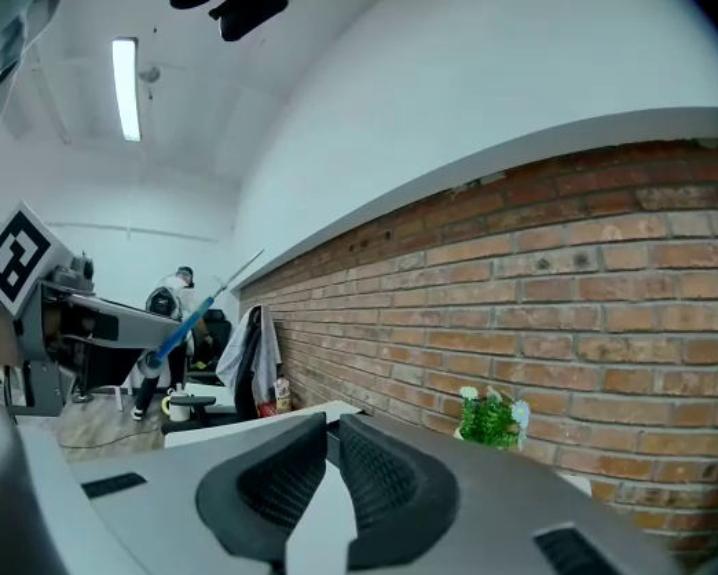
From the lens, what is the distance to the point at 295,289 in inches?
50.95

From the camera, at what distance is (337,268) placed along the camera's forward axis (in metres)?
0.974

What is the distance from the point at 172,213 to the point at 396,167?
3412 millimetres

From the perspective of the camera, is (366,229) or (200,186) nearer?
(366,229)

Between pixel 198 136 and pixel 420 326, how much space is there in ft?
10.936

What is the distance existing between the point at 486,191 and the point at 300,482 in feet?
2.251

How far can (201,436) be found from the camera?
0.367 meters

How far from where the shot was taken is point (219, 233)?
2.783m

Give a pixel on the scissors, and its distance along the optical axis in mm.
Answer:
(193, 318), 160 mm

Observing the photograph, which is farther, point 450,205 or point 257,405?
point 257,405

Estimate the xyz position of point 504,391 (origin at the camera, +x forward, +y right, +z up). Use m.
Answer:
(0.417, 0.354, -0.236)

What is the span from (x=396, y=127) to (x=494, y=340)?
26.43 inches

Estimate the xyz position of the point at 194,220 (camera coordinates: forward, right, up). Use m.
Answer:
(2.540, -2.448, 1.087)

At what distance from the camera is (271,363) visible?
1.239m

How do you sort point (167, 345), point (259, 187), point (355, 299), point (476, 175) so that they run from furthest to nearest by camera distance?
point (259, 187), point (355, 299), point (476, 175), point (167, 345)

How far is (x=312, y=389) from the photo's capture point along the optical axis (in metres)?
1.002

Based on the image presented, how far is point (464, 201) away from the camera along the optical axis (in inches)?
22.35

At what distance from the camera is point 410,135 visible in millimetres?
543
